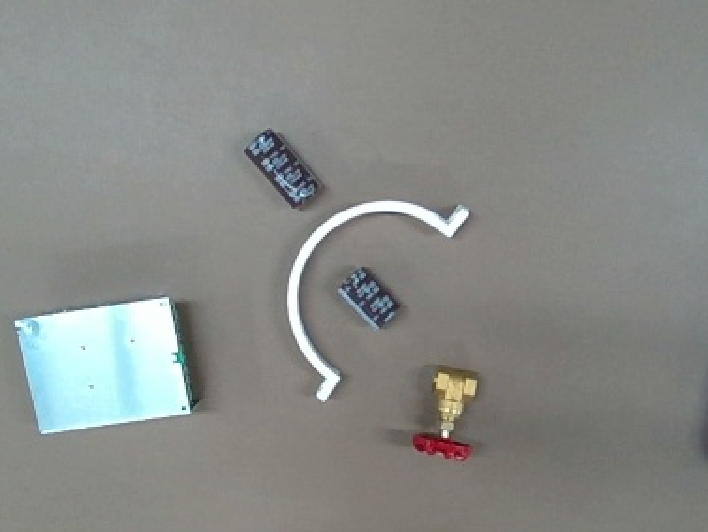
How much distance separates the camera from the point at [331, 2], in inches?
23.7 inches

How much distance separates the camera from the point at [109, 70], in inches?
23.9 inches

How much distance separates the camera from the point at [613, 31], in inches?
23.7 inches

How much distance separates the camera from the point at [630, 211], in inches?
24.1 inches

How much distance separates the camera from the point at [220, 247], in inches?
24.4 inches

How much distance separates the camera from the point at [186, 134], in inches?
24.1 inches

